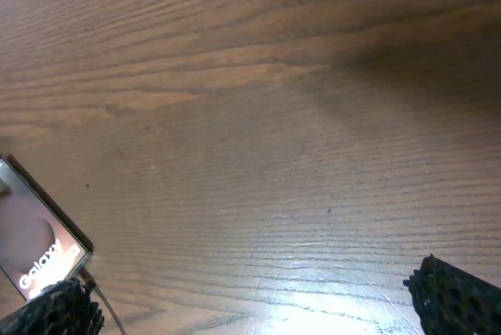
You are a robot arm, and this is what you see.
Q: How far apart sideways are the gripper tips and the phone at column 38, row 252, and in what direction? Round it.
A: Left by 21 cm
